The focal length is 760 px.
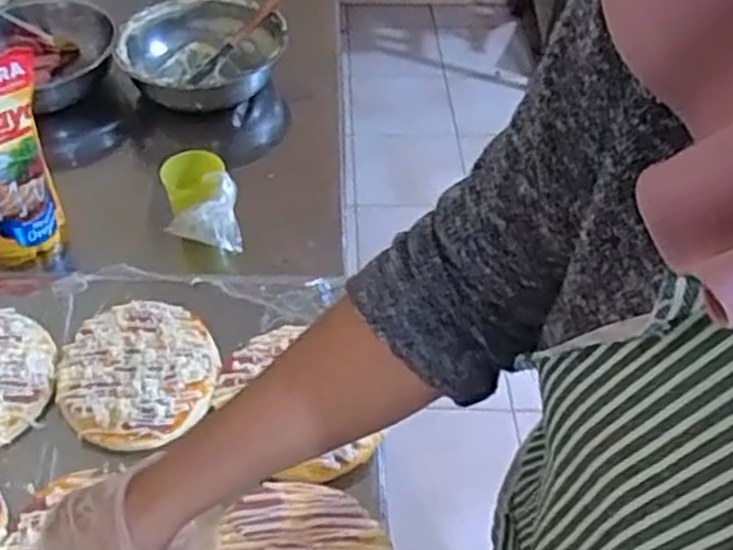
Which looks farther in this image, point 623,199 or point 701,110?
point 623,199

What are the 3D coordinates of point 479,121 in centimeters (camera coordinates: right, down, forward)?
(32.0, -45.8, 226.0)

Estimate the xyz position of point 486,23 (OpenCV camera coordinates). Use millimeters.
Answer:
(409, -893, 2692)

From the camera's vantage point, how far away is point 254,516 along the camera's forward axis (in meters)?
0.613

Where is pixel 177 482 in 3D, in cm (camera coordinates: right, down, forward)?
(-11.3, 12.1, 44.3)

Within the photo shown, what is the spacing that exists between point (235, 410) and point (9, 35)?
3.174 ft

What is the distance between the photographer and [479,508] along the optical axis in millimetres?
1502

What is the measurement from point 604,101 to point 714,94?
0.062 meters

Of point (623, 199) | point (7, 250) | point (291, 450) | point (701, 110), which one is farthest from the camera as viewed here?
point (7, 250)

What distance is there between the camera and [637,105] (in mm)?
262

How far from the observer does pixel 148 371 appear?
684 mm

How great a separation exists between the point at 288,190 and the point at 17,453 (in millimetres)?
955

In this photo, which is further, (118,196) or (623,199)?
(118,196)

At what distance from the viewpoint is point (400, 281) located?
1.384ft

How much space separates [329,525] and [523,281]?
319 millimetres

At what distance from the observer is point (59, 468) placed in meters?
0.654

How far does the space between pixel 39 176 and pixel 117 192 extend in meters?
0.234

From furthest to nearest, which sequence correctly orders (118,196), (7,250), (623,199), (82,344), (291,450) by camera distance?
(118,196) → (7,250) → (82,344) → (291,450) → (623,199)

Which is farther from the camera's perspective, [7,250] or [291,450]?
[7,250]

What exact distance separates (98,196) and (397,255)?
0.759m

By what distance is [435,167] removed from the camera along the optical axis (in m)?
2.152

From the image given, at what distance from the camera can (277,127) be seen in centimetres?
114.9

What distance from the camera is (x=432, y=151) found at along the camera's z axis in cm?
217.8
